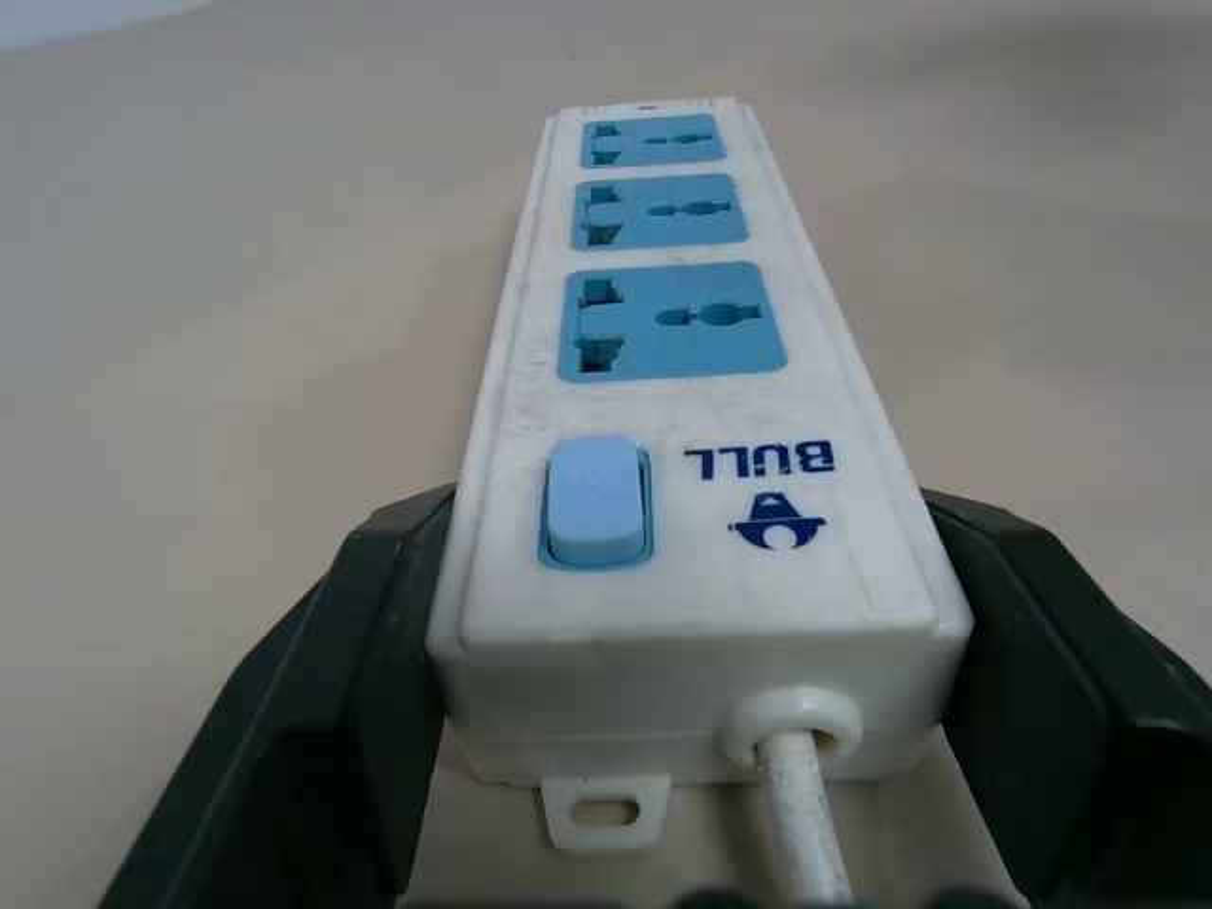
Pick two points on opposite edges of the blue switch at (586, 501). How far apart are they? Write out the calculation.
Actual span ≈ 1.0 cm
Edges: (545, 504), (643, 499)
Span in pixels = √((643 - 545)² + (504 - 499)²) = 98 px
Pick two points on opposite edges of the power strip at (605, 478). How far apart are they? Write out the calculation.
Actual span ≈ 5.4 cm
Edges: (451, 527), (876, 395)
Span in pixels = √((876 - 451)² + (527 - 395)²) = 445 px
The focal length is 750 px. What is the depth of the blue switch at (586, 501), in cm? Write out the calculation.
Distance = focal length · actual span / span in pixels = 750 · 1.0 / 98 = 7.7 cm
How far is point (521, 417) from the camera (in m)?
0.095
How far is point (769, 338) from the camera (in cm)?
10.4
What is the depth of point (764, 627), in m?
0.072
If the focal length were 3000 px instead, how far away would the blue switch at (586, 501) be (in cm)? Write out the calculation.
Distance = focal length · actual span / span in pixels = 3000 · 1.0 / 98 = 30.6 cm
